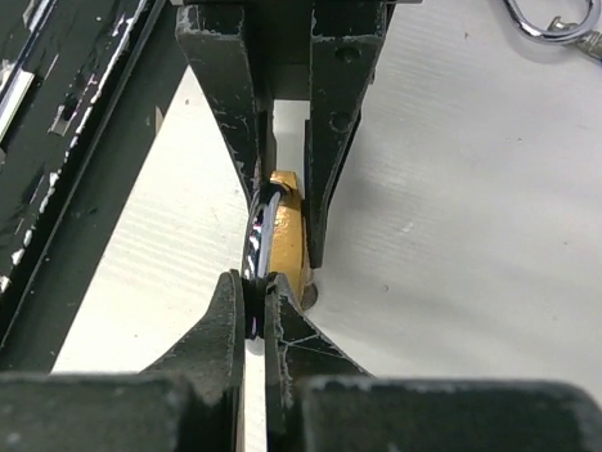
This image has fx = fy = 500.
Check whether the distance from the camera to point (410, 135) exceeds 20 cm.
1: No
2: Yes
2: Yes
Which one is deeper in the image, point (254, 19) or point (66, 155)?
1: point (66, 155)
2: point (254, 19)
1: point (66, 155)
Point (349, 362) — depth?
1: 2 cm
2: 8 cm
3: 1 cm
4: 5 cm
2: 8 cm
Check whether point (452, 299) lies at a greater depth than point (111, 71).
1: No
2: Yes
1: No
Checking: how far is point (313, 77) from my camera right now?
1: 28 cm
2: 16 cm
2: 16 cm
